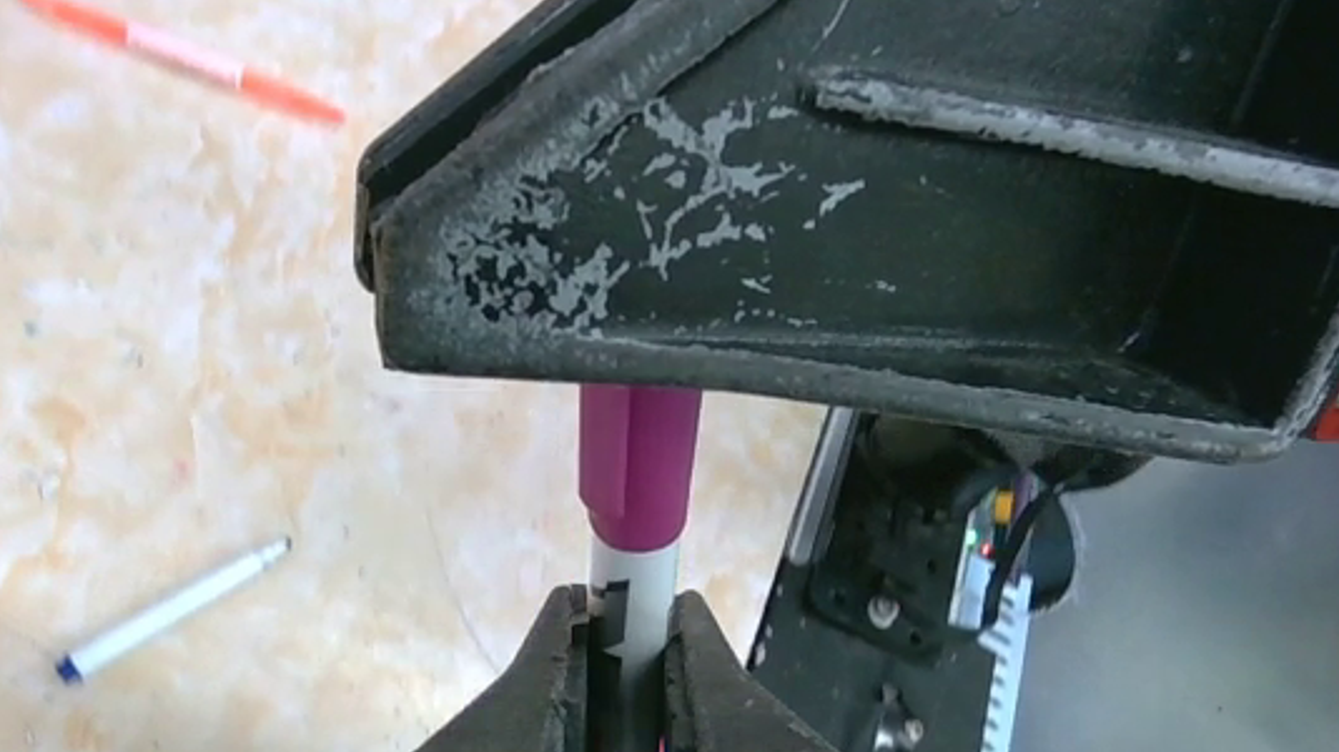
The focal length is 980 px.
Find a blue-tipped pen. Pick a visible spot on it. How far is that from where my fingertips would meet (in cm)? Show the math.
Where the fingertips would meet: pixel (633, 617), depth ≈ 14.9 cm
Blue-tipped pen: pixel (169, 610), depth ≈ 33.3 cm
Forward = object depth - fingertip depth = 33.3 - 14.9 = 18.4 cm
Right of the fingertips ≈ -15.8 cm
Down from the fingertips ≈ 2.2 cm
Straight-line distance = √(forward² + right² + down²) = √(18.4² + (-15.8)² + 2.2²) = 24.4 cm
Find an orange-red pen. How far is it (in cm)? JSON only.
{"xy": [176, 53], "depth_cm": 42.1}
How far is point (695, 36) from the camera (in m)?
0.066
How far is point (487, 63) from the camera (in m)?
0.081
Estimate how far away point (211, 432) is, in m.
0.366
